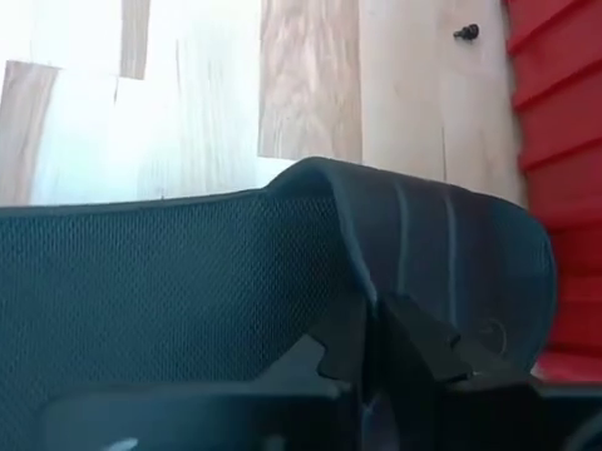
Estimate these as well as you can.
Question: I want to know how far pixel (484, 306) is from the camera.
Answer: Around 15.0 cm.

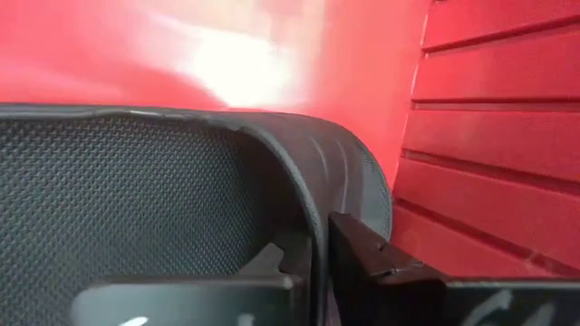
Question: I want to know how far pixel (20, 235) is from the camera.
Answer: Around 10.2 cm.

